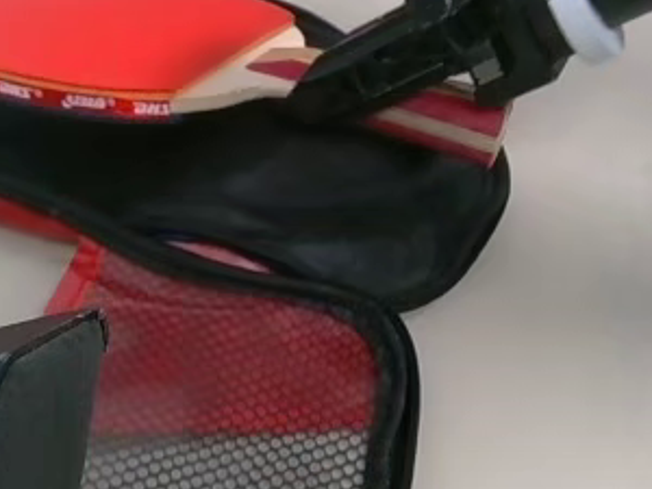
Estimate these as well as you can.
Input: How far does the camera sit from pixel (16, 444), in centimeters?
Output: 7.3
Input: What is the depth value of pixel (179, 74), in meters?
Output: 0.324
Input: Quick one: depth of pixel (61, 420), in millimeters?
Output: 86
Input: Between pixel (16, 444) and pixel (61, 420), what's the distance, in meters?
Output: 0.013
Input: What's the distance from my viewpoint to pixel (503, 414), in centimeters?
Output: 26.4
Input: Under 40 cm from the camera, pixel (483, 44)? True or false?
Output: True
